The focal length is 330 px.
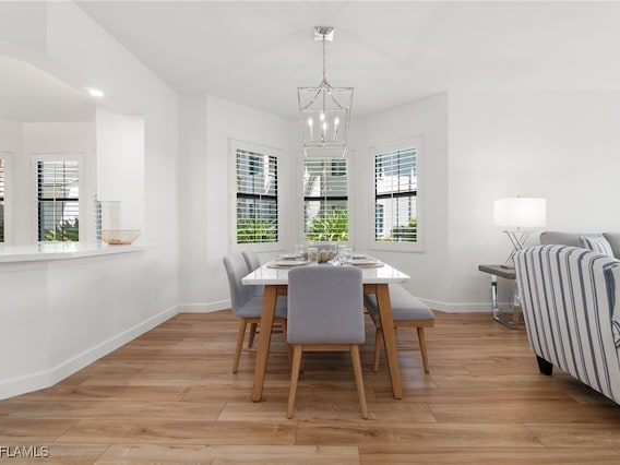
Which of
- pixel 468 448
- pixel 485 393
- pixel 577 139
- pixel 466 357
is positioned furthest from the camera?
pixel 577 139

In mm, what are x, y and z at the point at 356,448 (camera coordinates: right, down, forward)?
(221, 1019, 1553)

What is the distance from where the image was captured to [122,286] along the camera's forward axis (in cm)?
307

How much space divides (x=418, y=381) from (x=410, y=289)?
221cm

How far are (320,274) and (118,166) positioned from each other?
8.85ft

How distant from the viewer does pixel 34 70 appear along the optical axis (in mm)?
3356

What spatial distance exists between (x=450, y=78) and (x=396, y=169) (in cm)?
130

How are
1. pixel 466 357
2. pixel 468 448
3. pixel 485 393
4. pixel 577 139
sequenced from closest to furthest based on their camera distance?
1. pixel 468 448
2. pixel 485 393
3. pixel 466 357
4. pixel 577 139

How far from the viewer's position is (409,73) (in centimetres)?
345

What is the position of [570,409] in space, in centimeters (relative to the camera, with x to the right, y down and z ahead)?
(148, 101, 182)

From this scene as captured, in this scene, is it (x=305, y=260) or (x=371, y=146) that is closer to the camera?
(x=305, y=260)

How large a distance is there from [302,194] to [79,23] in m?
3.07

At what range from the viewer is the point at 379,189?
4685 millimetres

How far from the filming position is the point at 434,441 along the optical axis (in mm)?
1593

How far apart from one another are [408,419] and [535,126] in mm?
3772

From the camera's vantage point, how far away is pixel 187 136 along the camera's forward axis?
4.12 metres

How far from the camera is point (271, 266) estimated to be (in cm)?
250

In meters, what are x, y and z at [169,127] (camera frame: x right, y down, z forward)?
(-1.63, -1.23, 3.91)

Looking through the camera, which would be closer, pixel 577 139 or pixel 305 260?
pixel 305 260

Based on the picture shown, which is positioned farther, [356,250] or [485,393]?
[356,250]

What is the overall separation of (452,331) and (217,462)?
2550 mm

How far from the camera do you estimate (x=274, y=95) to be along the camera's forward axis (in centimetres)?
407

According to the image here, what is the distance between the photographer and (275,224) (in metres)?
4.83
